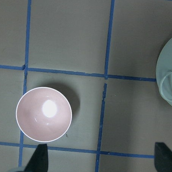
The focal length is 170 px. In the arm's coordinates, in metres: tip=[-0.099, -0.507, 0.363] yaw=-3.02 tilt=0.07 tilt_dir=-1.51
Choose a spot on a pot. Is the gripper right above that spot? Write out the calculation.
Pot: at (164, 66)
Spot straight below the gripper: (90, 99)
Gap right in the image ≈ 0.185 m
Gap up in the image ≈ 0.090 m
Image right, in the arm's axes = (cos(yaw), sin(yaw)) = (cos(-3.02), sin(-3.02)) = (-0.993, -0.121)
Image up, in the arm's axes = (-sin(yaw), cos(yaw)) = (0.121, -0.993)
Move = gap right * image right + gap up * image up = 0.185 * (-0.993, -0.121) + 0.090 * (0.121, -0.993) = (-0.173, -0.112) m
Goal = tip + move = (-0.099, -0.507) + (-0.173, -0.112) = (-0.272, -0.619) m
Length of the move = sqrt((-0.173)^2 + (-0.112)^2) = 0.206 m
Lined up (within 0.02 m)? 0.206 >= 0.02, so no
